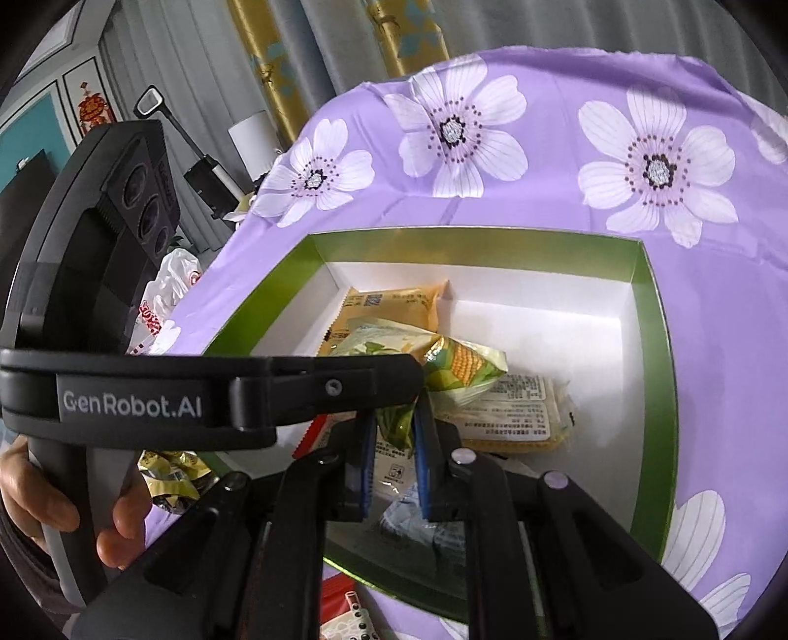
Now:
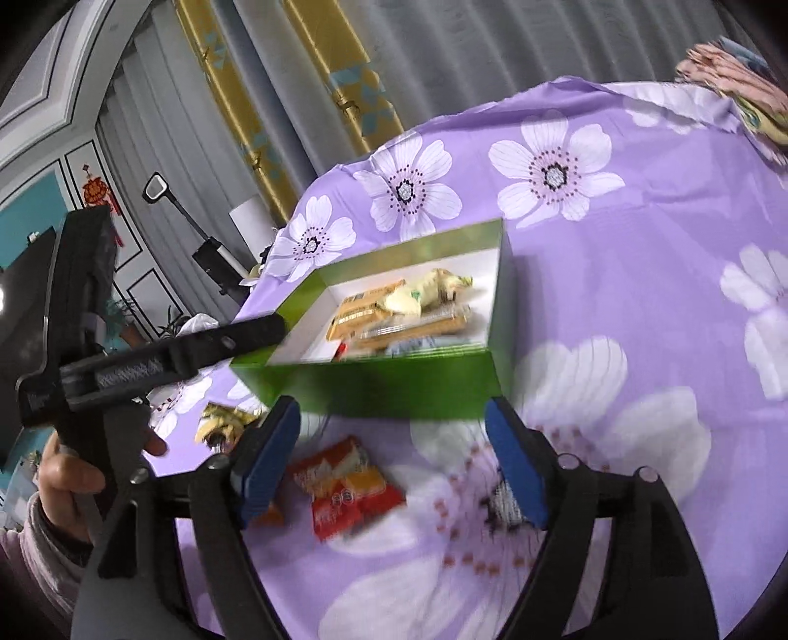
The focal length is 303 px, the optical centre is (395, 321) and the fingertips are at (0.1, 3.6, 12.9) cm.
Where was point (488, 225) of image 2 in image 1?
[597, 239]
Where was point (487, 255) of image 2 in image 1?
[593, 286]
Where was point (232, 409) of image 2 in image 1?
[176, 455]
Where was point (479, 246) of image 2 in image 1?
[580, 271]
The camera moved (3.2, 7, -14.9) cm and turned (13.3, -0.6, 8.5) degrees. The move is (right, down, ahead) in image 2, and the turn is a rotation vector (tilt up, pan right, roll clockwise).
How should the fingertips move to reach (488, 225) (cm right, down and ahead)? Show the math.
Match in image 1: (597, 239)
Lens distortion: too large to triangulate
Depth by eye ≈ 30.3 cm
Right of the camera ≈ 9.9 cm
Down from the camera ≈ -10.4 cm
Offset = (right, down, depth) - fingertips = (9.9, -10.4, 30.3) - (0.1, 3.6, 12.9) = (9.8, -14.0, 17.4) cm
Between the fingers? no
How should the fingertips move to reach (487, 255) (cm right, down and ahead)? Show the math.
Match in image 1: (593, 286)
Lens distortion: too large to triangulate
Depth by eye ≈ 32.5 cm
Right of the camera ≈ 10.4 cm
Down from the camera ≈ -7.5 cm
Offset = (right, down, depth) - fingertips = (10.4, -7.5, 32.5) - (0.1, 3.6, 12.9) = (10.3, -11.1, 19.6) cm
Between the fingers? no
